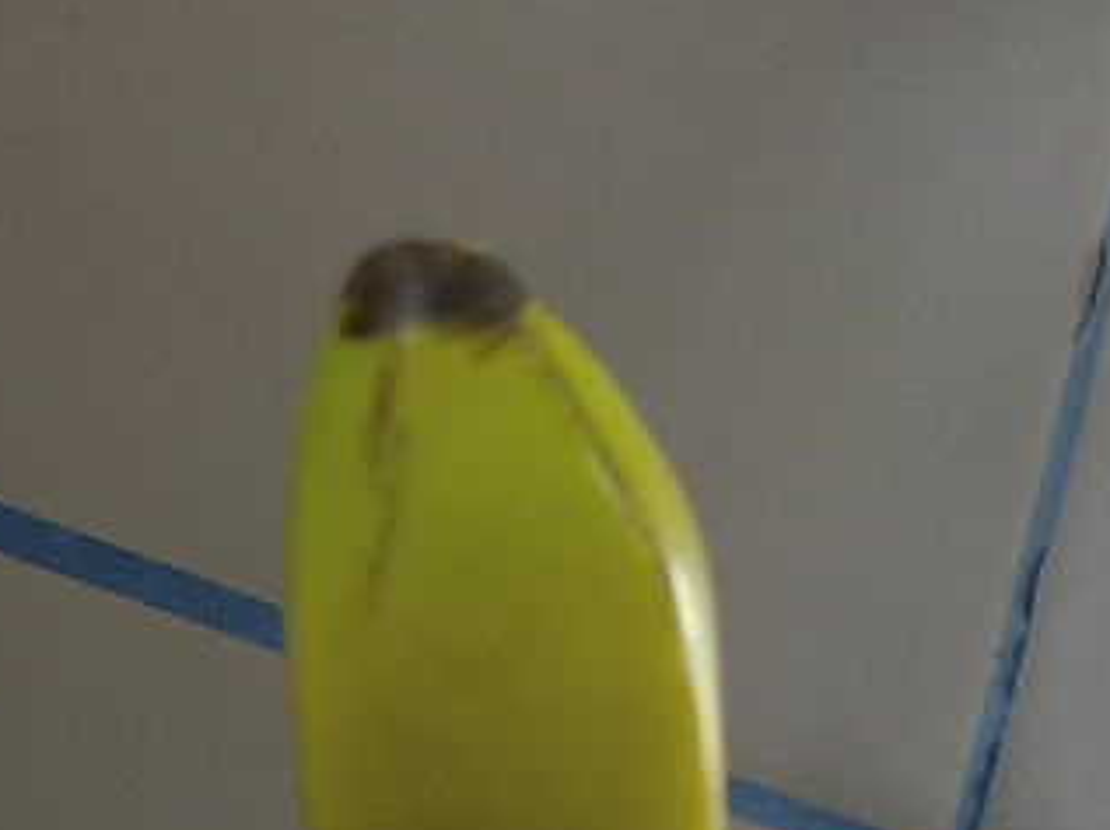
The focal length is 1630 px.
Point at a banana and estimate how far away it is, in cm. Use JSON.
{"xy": [502, 604], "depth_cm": 13.2}
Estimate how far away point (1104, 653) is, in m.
0.495
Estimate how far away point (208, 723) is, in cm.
37.2
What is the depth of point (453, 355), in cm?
14.3
